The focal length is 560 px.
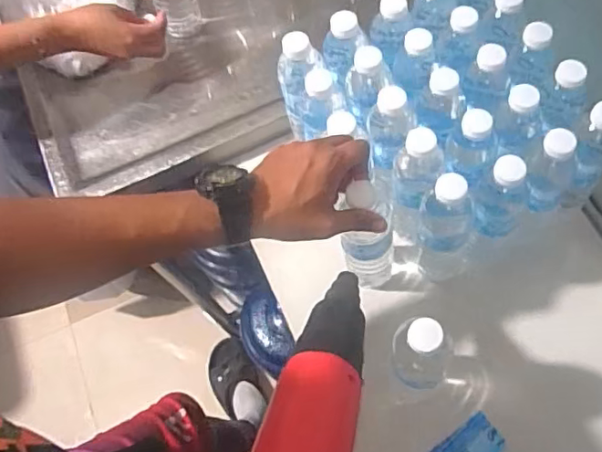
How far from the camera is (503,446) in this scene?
63.1cm

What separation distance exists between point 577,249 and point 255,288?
87.1 centimetres

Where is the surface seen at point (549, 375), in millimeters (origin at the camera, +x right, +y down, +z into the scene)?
(304, 183, 653)

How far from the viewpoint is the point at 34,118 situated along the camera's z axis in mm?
863

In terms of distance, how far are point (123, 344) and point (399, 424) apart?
123.4 centimetres

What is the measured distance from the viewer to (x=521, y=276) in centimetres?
70.2

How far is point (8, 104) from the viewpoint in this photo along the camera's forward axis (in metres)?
1.057

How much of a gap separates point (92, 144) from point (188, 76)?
17.3cm

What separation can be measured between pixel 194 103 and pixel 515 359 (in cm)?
57.4

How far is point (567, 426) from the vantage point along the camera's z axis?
2.053 ft

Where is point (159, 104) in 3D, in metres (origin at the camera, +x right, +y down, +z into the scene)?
(-0.205, -0.178, 0.860)

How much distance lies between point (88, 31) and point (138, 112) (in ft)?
0.428

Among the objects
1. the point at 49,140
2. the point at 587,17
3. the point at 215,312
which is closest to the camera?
the point at 587,17

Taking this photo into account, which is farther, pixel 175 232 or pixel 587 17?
pixel 587 17

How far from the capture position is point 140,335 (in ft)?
5.669

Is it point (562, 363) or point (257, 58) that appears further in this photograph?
point (257, 58)

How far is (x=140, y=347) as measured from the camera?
171.4 cm

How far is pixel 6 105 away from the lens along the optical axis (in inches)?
41.48

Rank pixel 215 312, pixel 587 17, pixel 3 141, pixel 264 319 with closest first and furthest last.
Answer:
pixel 587 17, pixel 3 141, pixel 264 319, pixel 215 312

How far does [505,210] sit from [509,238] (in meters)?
0.128

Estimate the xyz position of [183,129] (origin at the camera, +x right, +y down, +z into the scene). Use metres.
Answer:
(-0.166, -0.139, 0.841)

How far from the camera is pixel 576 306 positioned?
26.96 inches

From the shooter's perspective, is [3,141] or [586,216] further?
[3,141]
